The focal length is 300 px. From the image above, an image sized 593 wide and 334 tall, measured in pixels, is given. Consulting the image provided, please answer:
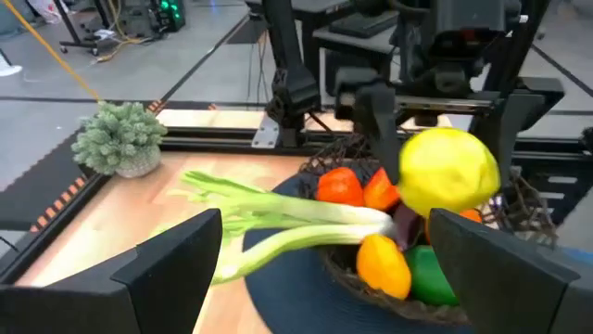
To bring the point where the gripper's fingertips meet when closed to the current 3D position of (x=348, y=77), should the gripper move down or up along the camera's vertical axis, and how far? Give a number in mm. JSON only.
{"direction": "up", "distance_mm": 97}

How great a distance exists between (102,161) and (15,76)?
414.1 cm

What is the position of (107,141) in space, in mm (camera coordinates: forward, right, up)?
(519, -333, 49)

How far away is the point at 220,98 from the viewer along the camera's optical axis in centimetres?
272.4

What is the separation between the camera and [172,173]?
2.013 ft

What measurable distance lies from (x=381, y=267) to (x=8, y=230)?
2120mm

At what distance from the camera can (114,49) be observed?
3.839 m

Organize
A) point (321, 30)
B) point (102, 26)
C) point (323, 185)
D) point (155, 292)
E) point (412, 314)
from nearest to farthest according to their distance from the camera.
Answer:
point (155, 292) → point (412, 314) → point (323, 185) → point (321, 30) → point (102, 26)

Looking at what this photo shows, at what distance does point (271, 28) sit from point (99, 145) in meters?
0.359

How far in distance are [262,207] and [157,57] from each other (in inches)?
155.31

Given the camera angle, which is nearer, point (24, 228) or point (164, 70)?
point (24, 228)

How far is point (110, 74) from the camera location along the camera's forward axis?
327.9 cm

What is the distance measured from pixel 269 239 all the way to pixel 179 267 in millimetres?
199

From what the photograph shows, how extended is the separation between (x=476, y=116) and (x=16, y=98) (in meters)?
4.005

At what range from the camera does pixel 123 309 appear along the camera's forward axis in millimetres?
56

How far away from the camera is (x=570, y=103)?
8.100 feet

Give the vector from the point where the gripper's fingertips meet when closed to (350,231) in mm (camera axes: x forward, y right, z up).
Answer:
(225, 47, -50)

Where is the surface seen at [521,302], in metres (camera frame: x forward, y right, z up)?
(0.067, 0.050, -0.030)

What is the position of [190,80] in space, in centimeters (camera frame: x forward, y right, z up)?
(307.1, -111.6, 91.8)

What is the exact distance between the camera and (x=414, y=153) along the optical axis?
0.231m

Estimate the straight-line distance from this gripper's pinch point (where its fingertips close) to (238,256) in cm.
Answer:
16.1

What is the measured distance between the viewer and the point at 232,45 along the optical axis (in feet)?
12.382

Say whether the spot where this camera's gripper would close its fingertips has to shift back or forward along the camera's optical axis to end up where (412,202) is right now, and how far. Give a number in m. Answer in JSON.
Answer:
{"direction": "forward", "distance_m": 0.126}

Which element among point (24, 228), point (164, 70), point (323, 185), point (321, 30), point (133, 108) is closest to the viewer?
point (323, 185)

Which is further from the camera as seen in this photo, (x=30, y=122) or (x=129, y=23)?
(x=129, y=23)

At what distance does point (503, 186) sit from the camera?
0.741 ft
